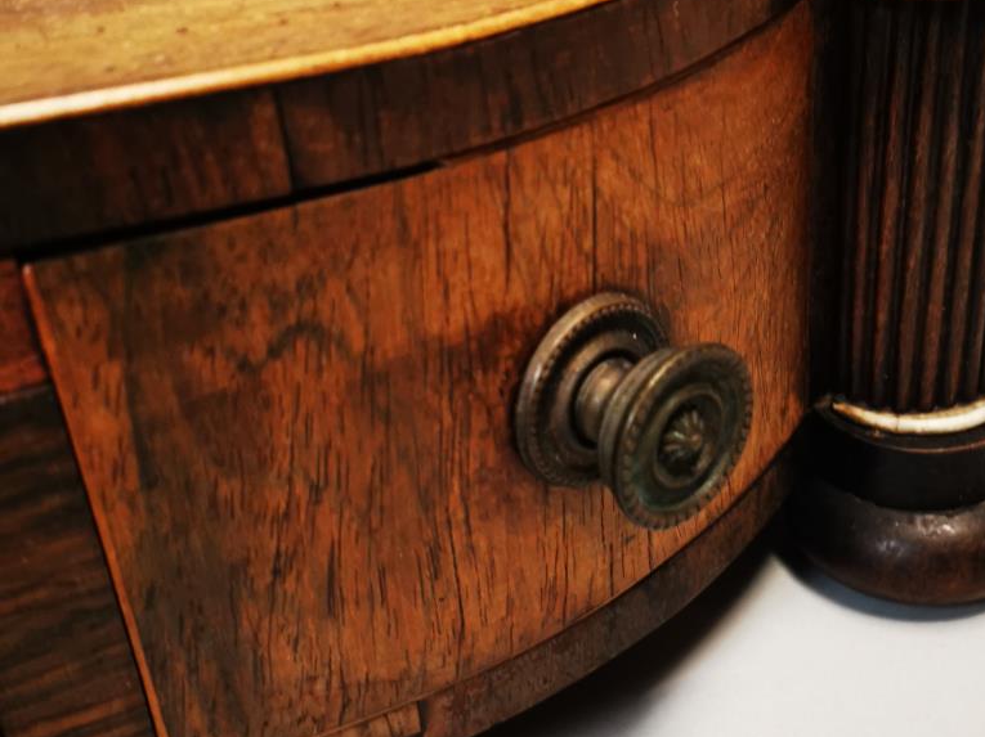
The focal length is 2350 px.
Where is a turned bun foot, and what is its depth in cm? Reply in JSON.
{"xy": [927, 506], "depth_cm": 42.5}
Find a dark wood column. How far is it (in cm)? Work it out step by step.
Location: (926, 309)
Edge pixels: (919, 603), (926, 1)
Apparent size = sqrt((926 - 919)**2 + (603 - 1)**2) = 602 px
Actual size ~ 10.8 cm
Depth = focal length * actual size / apparent size = 2350 * 10.8 / 602 = 42.2 cm
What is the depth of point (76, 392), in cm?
31.2
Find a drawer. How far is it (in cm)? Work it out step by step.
Location: (404, 391)
Edge pixels: (120, 600), (810, 120)
Apparent size = sqrt((810 - 120)**2 + (600 - 120)**2) = 841 px
Actual size ~ 12.3 cm
Depth = focal length * actual size / apparent size = 2350 * 12.3 / 841 = 34.4 cm
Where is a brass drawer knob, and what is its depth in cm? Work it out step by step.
Location: (632, 409)
Edge pixels: (532, 356), (734, 461)
Apparent size = sqrt((734 - 532)**2 + (461 - 356)**2) = 228 px
Actual size ~ 3.4 cm
Depth = focal length * actual size / apparent size = 2350 * 3.4 / 228 = 35.0 cm
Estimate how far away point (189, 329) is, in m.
0.316
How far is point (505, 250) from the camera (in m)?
0.338
